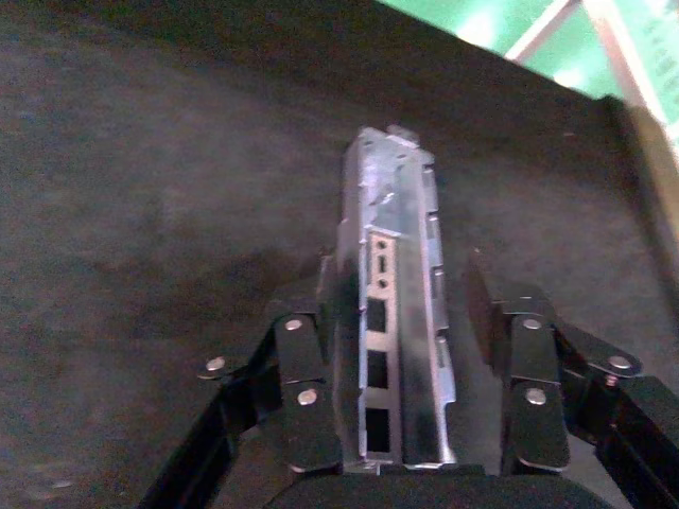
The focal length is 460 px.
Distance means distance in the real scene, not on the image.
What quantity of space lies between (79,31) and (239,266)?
0.100 m

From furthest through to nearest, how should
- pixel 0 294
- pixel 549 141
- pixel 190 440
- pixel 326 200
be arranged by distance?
pixel 549 141, pixel 326 200, pixel 0 294, pixel 190 440

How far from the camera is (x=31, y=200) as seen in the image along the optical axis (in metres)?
0.142

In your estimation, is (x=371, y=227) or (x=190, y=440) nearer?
(x=190, y=440)

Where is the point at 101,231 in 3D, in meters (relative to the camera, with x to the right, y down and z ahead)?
(-0.072, -0.007, 0.147)

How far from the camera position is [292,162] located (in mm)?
186

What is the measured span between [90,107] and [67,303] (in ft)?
0.222

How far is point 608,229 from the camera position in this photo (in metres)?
0.261

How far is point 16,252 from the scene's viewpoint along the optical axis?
0.444ft

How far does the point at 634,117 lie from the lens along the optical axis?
32.4 centimetres

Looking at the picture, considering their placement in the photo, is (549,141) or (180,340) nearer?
(180,340)

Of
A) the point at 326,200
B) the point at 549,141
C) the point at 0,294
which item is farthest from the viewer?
the point at 549,141

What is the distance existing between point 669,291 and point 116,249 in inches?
11.64

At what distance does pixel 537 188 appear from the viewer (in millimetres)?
249

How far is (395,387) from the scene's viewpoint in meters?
0.139

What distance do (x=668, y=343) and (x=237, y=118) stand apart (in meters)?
0.257

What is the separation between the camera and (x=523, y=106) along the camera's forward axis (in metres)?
0.271

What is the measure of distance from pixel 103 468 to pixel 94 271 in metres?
0.054

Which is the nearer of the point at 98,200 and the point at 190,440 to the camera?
the point at 190,440

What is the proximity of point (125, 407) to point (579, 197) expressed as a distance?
250mm

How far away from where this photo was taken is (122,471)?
126mm

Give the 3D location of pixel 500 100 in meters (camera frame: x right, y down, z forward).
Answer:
(0.094, -0.090, 0.263)

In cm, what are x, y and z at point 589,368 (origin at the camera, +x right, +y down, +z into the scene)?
(5.8, 2.7, 10.2)
